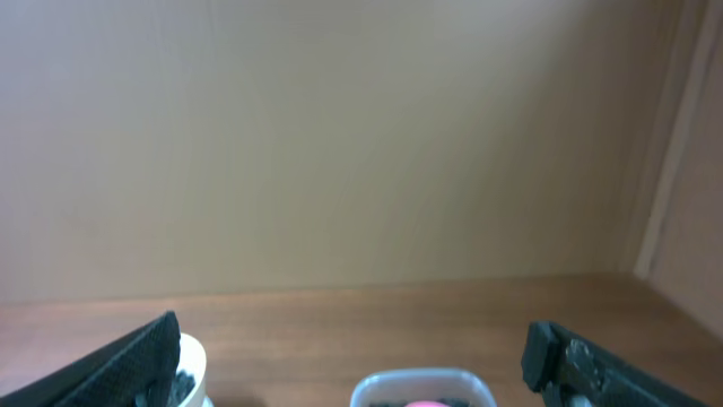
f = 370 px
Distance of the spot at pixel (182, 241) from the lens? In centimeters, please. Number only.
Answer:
70.6
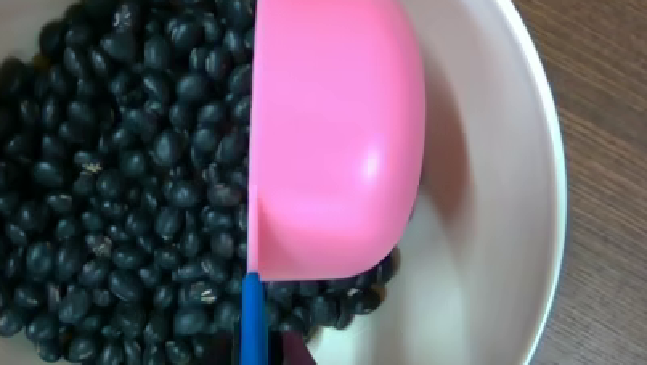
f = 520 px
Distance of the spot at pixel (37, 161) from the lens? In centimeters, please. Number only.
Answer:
14.8
